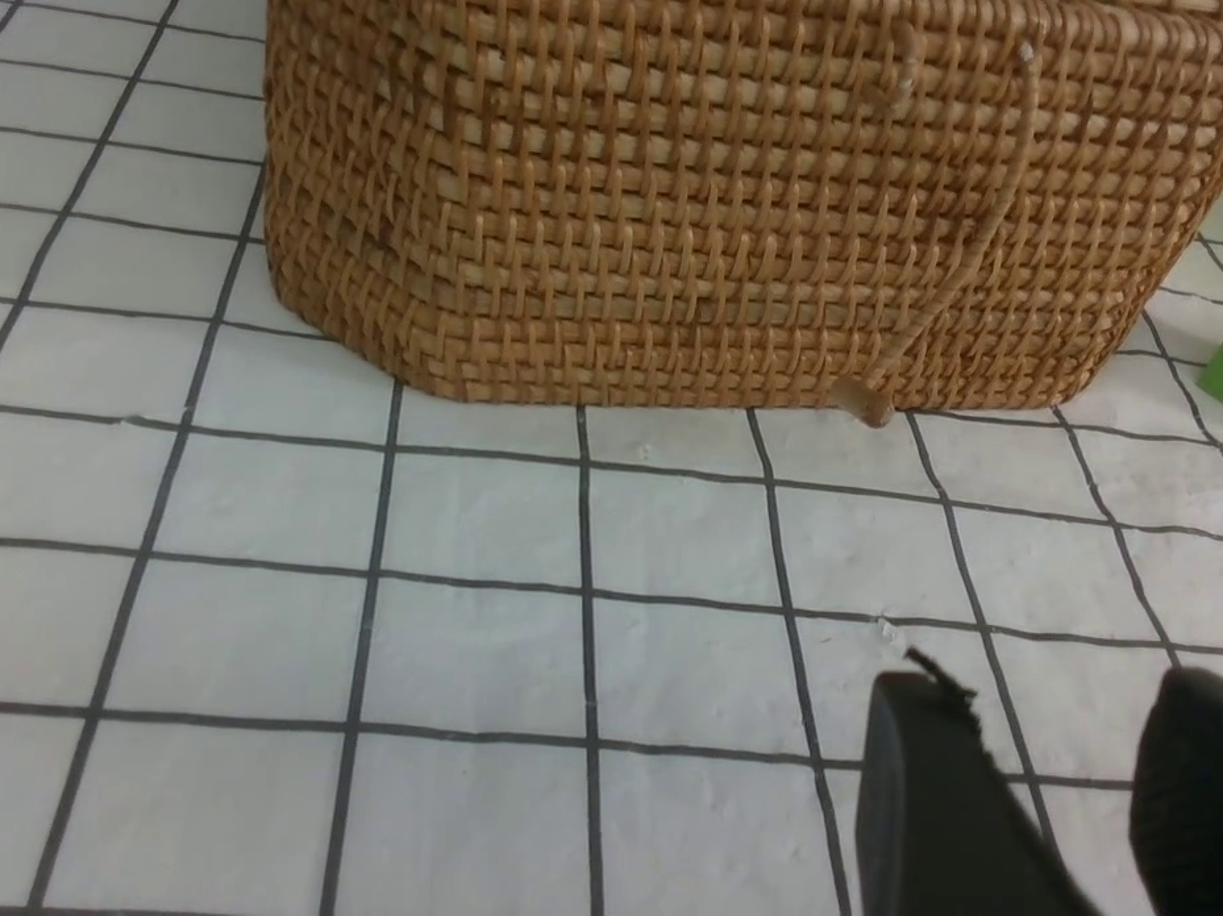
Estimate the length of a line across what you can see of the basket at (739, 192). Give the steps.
Real size ≈ 24.9 cm
Opposite edges: (263, 196), (1218, 196)
Size in the image = 1218 − 263 = 955 px
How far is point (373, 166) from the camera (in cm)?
28.0
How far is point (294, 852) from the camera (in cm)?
22.6
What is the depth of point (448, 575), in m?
0.278
